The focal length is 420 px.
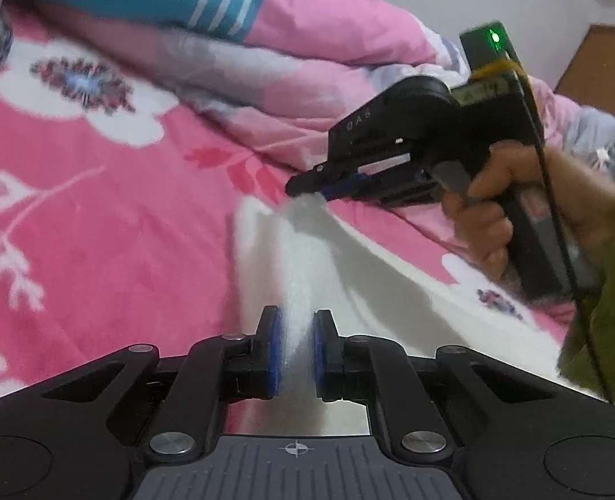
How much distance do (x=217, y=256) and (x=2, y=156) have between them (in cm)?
15.1

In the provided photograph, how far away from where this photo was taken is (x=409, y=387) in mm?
82

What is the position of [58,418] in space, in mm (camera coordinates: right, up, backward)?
(-44, -31, -62)

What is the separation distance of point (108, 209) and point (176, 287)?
2.70 inches

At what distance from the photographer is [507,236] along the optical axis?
0.212 metres

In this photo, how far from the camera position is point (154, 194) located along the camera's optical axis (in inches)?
11.07

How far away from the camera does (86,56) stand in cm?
43.2

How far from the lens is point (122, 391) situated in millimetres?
75

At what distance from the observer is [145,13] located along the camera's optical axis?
0.428m

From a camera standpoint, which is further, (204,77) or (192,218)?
(204,77)

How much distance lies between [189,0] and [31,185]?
1.113 ft

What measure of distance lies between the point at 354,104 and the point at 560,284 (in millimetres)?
393

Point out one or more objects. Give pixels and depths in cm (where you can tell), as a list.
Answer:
- fluffy white garment [330,266]
- pink flowered bed [69,209]: 20.6 cm

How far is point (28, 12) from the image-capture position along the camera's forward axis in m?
0.417

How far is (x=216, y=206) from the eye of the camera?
32.5 cm

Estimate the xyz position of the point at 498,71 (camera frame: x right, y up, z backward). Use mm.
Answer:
(107, 97, -206)

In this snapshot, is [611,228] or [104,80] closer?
[611,228]

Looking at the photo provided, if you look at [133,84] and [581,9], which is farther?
[581,9]
